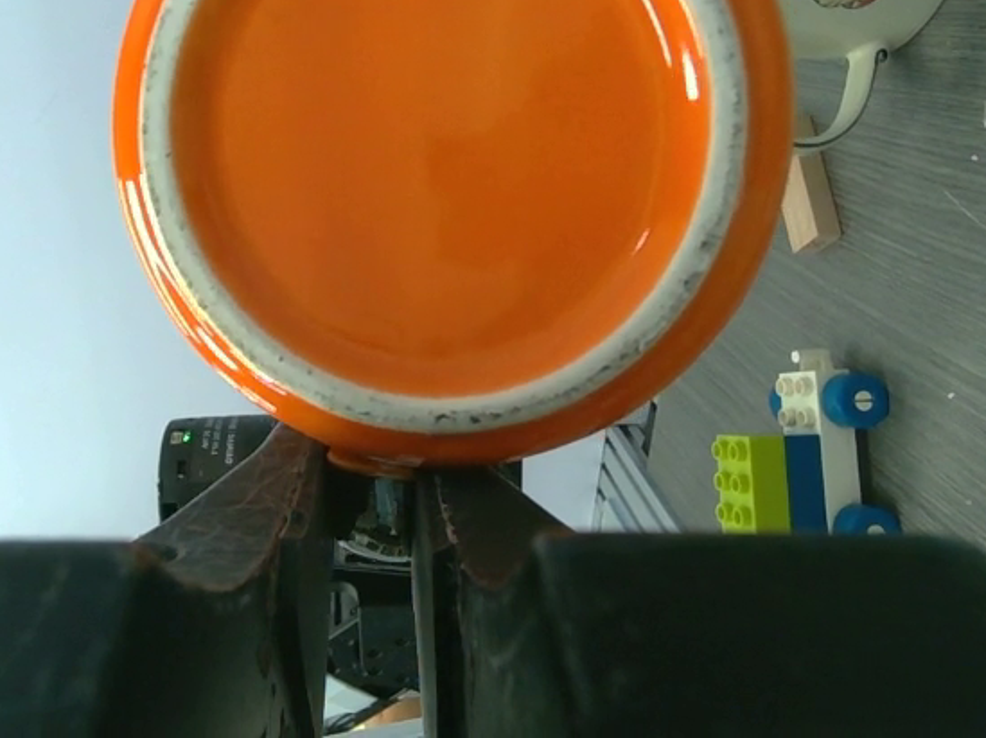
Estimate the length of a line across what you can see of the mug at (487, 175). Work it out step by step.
Real size: about 7.7 cm
Opposite edges: (117, 175), (785, 175)
Size in the image = 785 - 117 = 668 px
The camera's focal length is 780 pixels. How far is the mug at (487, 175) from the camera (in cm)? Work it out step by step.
Distance = focal length * real size / size in the image = 780 * 7.7 / 668 = 9.0 cm
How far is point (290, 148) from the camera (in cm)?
9.2
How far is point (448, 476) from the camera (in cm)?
9.9
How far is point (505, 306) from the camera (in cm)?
9.3
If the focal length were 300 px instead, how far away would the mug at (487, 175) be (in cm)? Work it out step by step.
Distance = focal length * real size / size in the image = 300 * 7.7 / 668 = 3.5 cm
